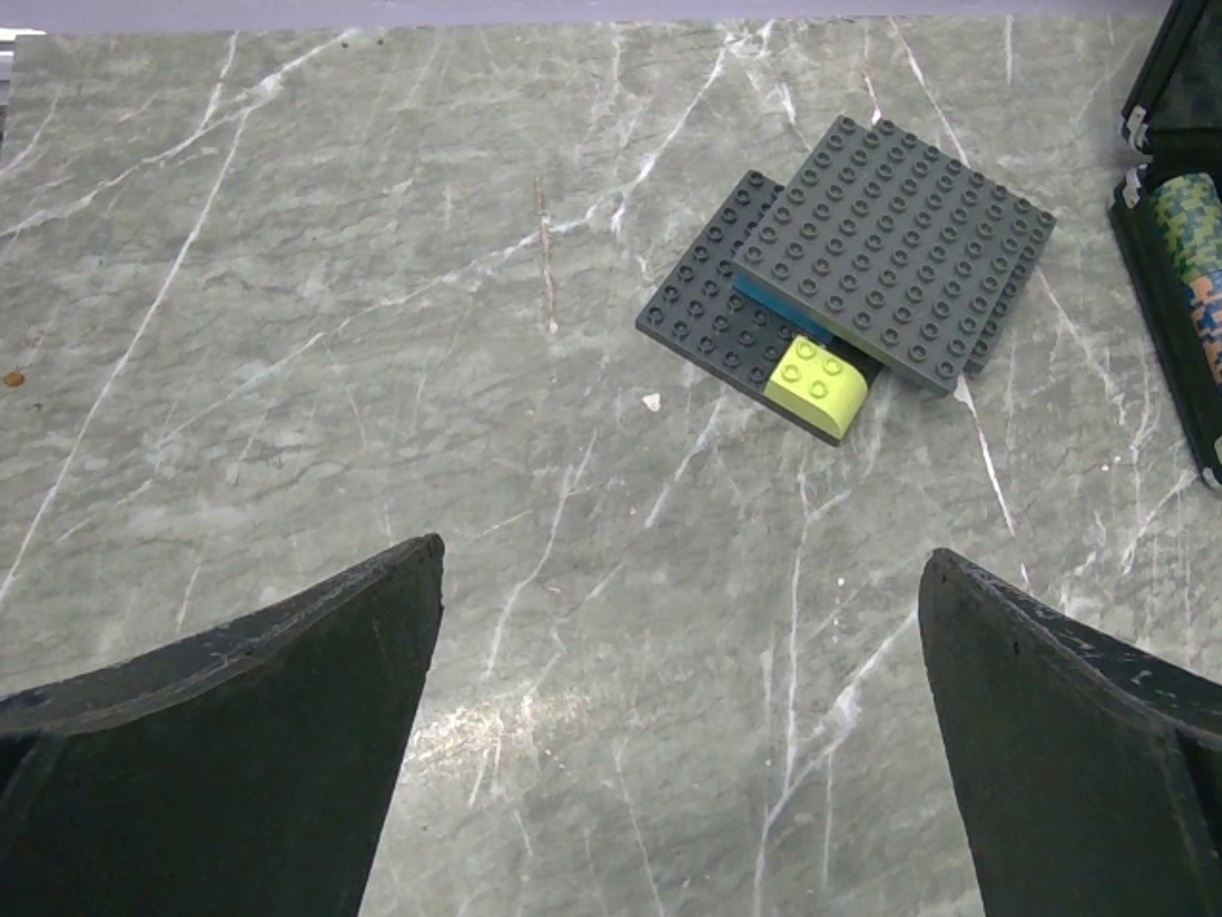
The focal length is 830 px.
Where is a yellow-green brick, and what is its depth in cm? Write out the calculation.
Position in the image: (818, 386)
Opposite edges: (779, 364), (856, 410)
Span in the image = √((856 - 779)² + (410 - 364)²) = 90 px
True span ≈ 4.7 cm
Depth = focal length · true span / span in the image = 830 · 4.7 / 90 = 43.3 cm
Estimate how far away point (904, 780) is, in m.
0.391
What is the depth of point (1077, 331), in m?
0.497
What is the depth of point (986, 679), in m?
0.113
